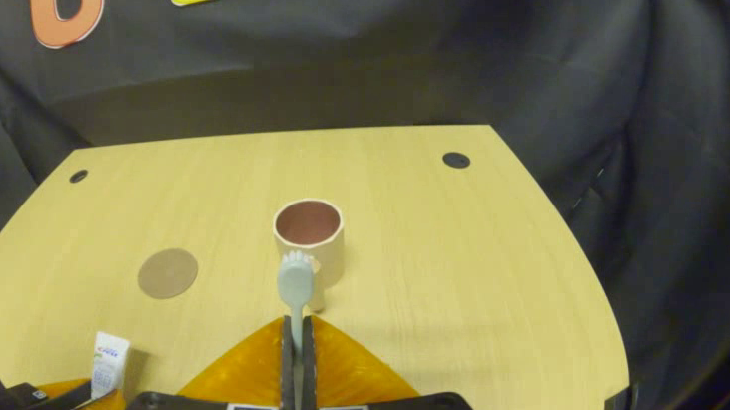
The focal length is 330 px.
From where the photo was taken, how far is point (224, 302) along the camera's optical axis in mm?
345

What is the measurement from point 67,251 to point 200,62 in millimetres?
490

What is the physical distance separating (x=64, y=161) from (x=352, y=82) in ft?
2.632

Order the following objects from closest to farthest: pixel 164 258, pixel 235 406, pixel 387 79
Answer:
pixel 235 406 < pixel 164 258 < pixel 387 79

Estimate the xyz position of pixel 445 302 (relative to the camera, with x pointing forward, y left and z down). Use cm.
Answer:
(36.4, -10.1, 13.3)

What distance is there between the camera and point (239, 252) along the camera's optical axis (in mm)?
410

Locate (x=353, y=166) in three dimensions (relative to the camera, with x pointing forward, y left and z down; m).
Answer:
(0.579, 0.021, -0.080)

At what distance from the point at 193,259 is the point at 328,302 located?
19.9 centimetres

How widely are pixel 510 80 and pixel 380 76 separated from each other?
0.294 meters

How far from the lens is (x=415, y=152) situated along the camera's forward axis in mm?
621

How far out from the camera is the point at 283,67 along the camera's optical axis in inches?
21.86

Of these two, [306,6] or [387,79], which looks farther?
[387,79]

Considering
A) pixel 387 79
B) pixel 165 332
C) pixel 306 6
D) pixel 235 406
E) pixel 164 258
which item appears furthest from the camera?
pixel 387 79

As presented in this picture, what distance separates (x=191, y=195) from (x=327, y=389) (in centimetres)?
51.0

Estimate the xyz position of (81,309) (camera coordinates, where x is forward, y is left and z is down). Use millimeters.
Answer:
(288, 375, 180)

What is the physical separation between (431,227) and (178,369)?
39.3 centimetres

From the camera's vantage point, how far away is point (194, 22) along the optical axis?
457 millimetres

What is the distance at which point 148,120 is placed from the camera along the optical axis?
590mm

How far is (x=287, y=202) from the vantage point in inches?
19.58

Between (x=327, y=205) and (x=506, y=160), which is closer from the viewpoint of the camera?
(x=327, y=205)

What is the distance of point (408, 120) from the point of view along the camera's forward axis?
2.244 feet

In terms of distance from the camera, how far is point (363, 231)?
45.3 cm

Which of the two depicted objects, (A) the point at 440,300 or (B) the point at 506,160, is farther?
(B) the point at 506,160
